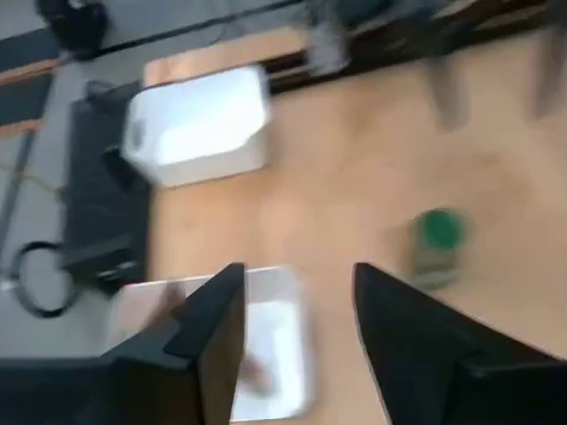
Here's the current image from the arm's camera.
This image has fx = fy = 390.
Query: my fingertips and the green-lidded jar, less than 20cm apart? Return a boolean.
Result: False
